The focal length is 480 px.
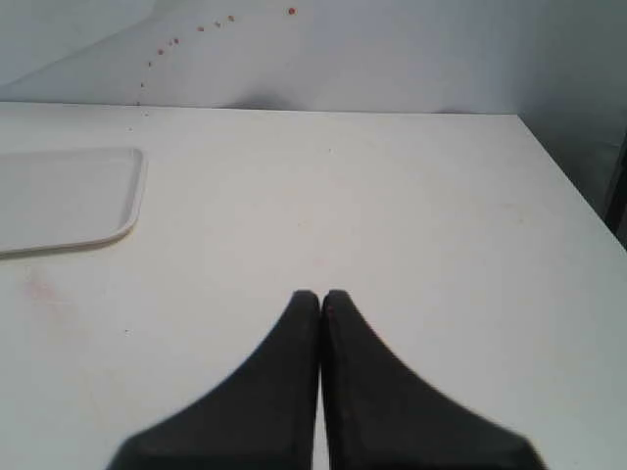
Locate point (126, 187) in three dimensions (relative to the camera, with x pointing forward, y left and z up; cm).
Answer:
(51.9, 19.9, 3.0)

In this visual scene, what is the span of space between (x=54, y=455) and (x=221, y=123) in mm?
481

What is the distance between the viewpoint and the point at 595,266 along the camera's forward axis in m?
0.422

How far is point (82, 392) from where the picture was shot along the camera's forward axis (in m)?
0.308

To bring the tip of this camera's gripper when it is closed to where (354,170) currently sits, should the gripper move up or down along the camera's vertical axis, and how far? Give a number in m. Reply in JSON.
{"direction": "up", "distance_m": 0.086}

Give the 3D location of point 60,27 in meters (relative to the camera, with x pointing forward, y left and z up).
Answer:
(0.657, 0.340, 0.253)

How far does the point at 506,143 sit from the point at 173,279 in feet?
1.508

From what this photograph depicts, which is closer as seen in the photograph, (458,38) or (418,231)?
(418,231)

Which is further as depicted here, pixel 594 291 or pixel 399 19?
pixel 399 19

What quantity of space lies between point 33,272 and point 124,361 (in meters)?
0.138

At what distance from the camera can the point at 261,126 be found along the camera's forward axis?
0.668m

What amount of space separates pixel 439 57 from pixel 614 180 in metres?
0.318

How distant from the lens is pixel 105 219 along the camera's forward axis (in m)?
0.467

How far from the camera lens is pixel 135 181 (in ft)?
1.744

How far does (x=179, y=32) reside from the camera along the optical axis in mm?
657

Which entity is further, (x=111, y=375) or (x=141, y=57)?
(x=141, y=57)

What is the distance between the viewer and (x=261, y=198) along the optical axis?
509 mm

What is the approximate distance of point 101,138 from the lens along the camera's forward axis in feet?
2.051

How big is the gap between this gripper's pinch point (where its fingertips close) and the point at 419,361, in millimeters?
233

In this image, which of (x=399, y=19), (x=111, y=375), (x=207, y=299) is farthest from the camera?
(x=399, y=19)

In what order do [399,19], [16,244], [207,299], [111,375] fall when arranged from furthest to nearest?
[399,19] → [16,244] → [207,299] → [111,375]

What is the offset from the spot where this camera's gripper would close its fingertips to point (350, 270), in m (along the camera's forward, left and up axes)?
(0.291, -0.030, -0.014)

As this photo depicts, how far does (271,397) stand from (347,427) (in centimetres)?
1.4

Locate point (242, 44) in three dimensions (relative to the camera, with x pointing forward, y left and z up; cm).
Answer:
(66.4, 9.6, 23.4)

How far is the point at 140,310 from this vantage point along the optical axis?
0.369 meters

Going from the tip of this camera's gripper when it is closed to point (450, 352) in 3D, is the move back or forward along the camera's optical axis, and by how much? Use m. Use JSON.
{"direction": "forward", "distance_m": 0.218}

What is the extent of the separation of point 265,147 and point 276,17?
0.178 m
